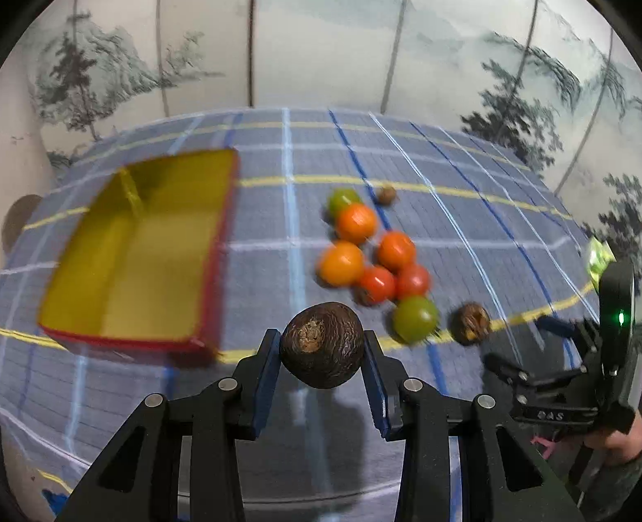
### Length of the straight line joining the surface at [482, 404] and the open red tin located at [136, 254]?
Around 298 mm.

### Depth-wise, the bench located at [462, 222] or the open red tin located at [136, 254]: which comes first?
Looks like the open red tin.

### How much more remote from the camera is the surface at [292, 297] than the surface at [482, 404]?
I'd say 146 mm.

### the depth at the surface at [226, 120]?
Roughly 461 mm.

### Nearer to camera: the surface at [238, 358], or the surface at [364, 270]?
Closer: the surface at [238, 358]

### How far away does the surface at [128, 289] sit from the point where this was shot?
Looks like 189 mm.

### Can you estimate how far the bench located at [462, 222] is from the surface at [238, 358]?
approx 310 mm

